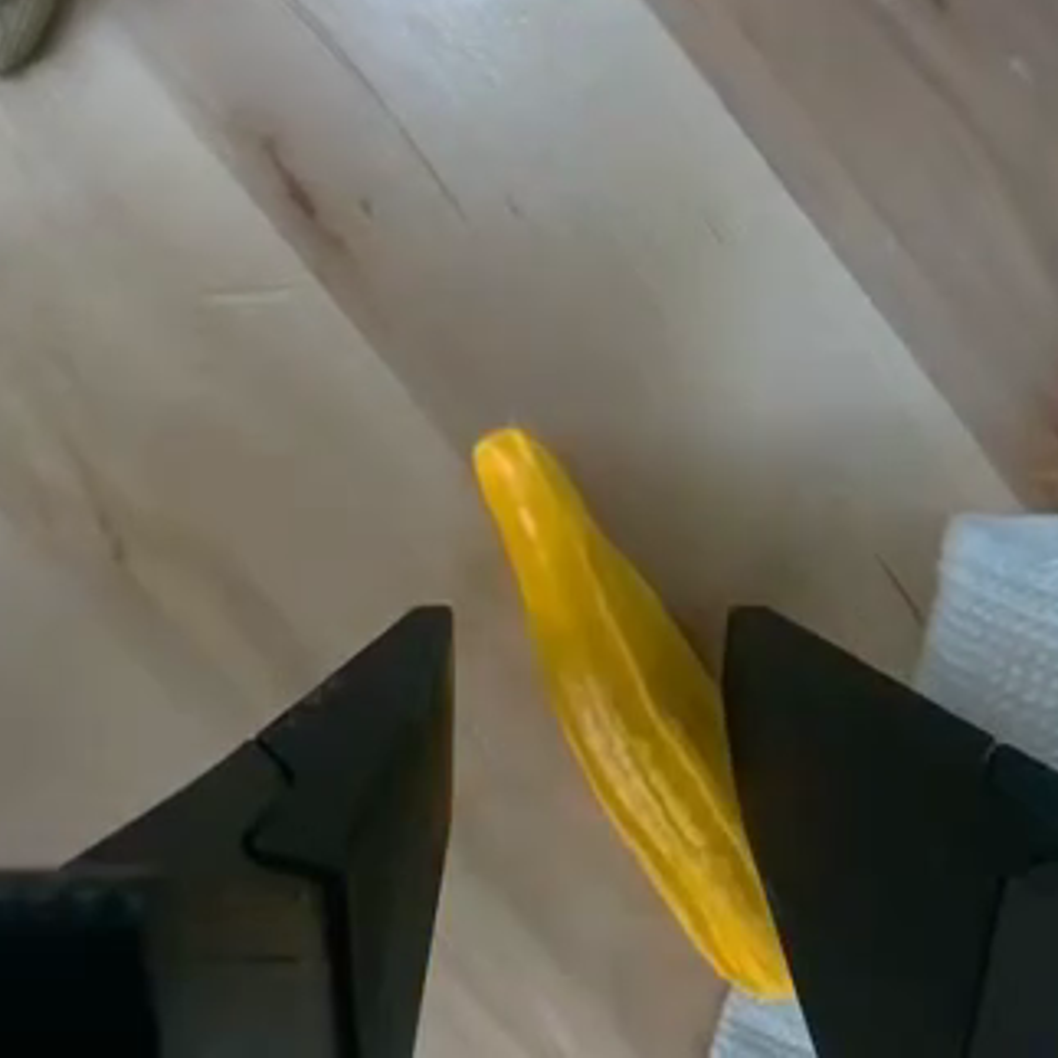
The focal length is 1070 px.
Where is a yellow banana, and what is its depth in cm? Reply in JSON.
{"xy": [630, 692], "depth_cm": 10.9}
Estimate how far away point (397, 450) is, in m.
0.12
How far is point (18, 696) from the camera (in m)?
0.12
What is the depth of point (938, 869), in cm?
6.6
